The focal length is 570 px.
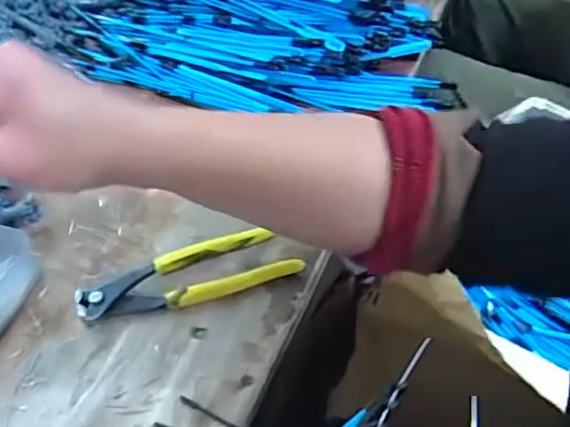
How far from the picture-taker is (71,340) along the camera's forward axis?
0.39 meters

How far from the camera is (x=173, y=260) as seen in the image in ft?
1.43

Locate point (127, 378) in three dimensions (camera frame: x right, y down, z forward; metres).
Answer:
(-0.105, 0.110, 0.378)

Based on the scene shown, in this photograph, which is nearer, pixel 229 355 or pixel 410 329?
pixel 229 355

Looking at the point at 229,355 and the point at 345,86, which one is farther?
the point at 345,86

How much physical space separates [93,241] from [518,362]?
0.37 meters

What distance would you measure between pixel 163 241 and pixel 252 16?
28.5 cm

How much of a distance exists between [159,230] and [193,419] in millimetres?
178

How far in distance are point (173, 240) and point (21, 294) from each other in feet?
0.41

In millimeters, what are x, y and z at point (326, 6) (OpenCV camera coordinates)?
(42, -213, 592)

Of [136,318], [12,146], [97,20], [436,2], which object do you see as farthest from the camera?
[436,2]

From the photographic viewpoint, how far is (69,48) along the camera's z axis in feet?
2.17

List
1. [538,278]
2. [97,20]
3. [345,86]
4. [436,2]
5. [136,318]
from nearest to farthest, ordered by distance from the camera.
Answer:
[538,278] < [136,318] < [345,86] < [97,20] < [436,2]

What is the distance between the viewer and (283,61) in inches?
22.64

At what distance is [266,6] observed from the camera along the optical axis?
61.5 cm

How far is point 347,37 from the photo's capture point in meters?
0.60

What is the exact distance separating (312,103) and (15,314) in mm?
350

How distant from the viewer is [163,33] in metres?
0.63

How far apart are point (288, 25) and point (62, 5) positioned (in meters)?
0.31

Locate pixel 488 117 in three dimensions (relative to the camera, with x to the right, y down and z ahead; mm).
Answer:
(279, -133, 801)

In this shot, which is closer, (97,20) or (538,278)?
(538,278)

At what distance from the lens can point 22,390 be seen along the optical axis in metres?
0.37

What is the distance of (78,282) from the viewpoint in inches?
17.00
